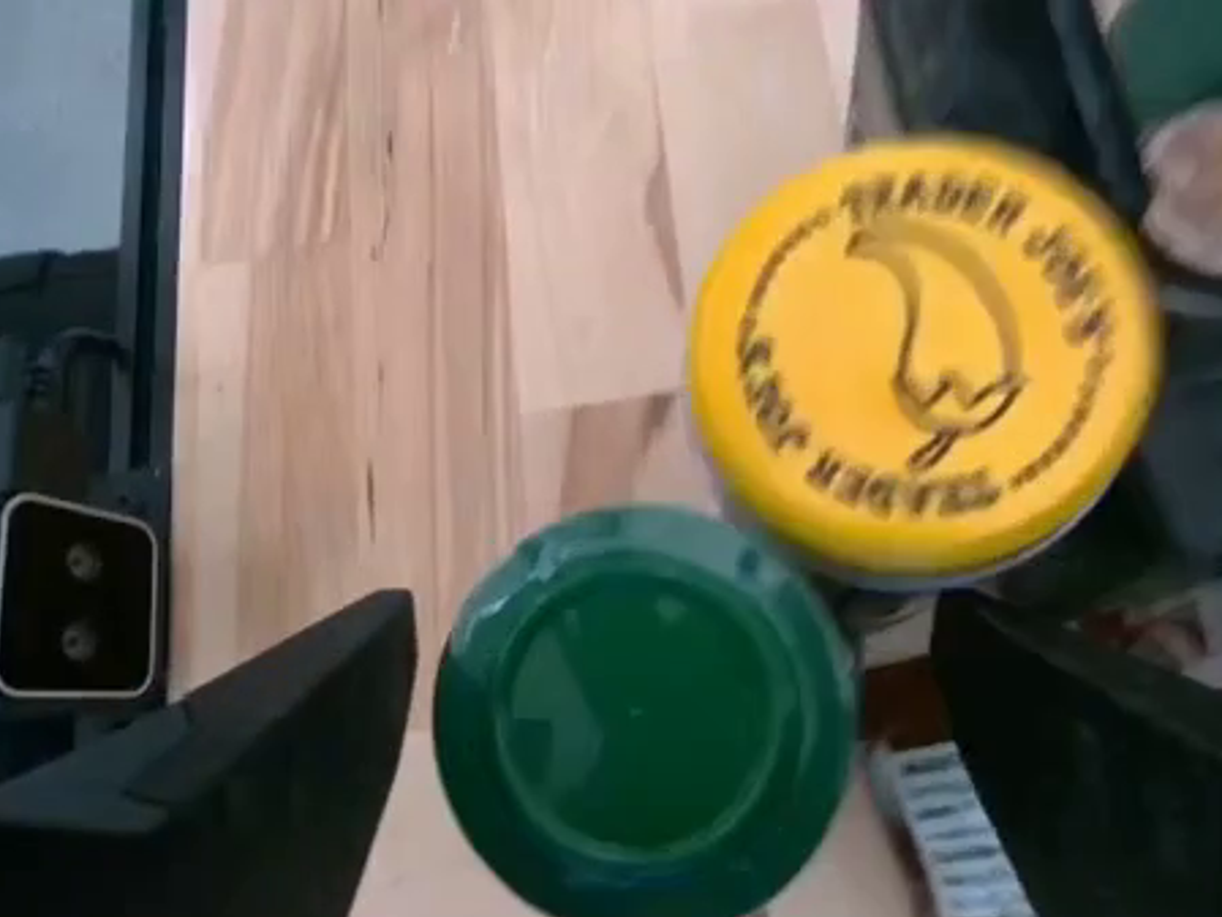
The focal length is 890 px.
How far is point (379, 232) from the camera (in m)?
0.237
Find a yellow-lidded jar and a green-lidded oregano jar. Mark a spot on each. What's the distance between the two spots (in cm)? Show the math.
Yellow-lidded jar: pixel (915, 355), depth ~ 9.3 cm
Green-lidded oregano jar: pixel (646, 722), depth ~ 8.8 cm
Difference in the image plane ~ 4.7 cm
Depth difference = 9.3 - 8.8 = 0.5 cm
Distance = sqrt(difference in the image plane**2 + depth difference**2) = sqrt(4.7**2 + 0.5**2) = 4.7 cm
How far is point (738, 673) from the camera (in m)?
0.087
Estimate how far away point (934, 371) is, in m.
0.092
